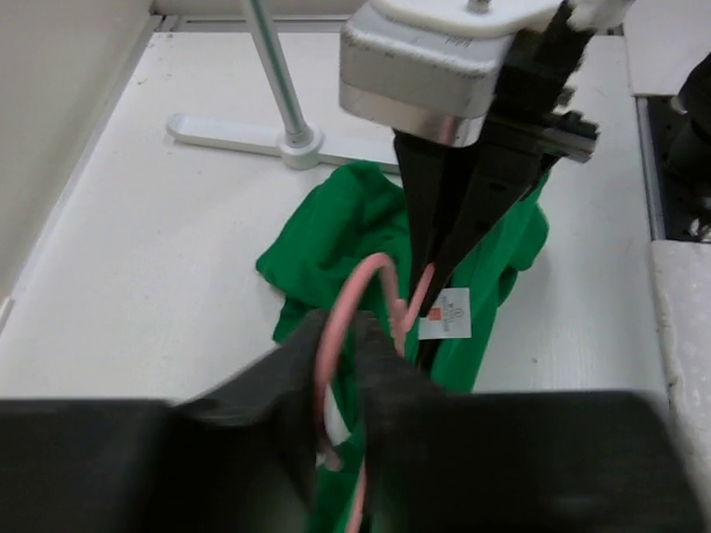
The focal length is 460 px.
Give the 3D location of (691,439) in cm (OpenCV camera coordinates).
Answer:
(29.2, 15.0, 38.8)

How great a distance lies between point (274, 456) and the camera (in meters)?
0.065

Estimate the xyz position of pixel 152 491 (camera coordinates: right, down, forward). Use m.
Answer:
(-0.016, 0.018, 0.035)

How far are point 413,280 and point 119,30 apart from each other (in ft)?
2.356

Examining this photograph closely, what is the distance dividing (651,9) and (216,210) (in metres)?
0.640

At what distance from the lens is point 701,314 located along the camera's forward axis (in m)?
0.433

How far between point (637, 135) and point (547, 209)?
0.154 metres

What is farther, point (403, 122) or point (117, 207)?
point (117, 207)

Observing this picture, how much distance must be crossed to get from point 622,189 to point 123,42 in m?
0.744

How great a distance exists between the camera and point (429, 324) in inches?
10.69

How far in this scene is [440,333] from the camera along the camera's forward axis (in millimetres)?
273

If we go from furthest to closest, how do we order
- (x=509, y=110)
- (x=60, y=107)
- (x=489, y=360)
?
(x=60, y=107)
(x=489, y=360)
(x=509, y=110)

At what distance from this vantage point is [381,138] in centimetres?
57.7

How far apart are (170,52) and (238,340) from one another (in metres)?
0.491

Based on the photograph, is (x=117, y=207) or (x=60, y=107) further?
(x=60, y=107)

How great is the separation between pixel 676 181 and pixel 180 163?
0.592 m

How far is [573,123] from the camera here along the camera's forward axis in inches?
6.33

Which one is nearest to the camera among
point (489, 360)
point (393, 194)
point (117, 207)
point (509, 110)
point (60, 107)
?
point (509, 110)

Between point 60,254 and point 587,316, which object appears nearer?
point 587,316

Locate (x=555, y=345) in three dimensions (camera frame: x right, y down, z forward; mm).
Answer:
(195, 77, 439)

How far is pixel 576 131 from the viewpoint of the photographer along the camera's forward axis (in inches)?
6.31

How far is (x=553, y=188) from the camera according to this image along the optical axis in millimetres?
516

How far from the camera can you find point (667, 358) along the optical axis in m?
0.419
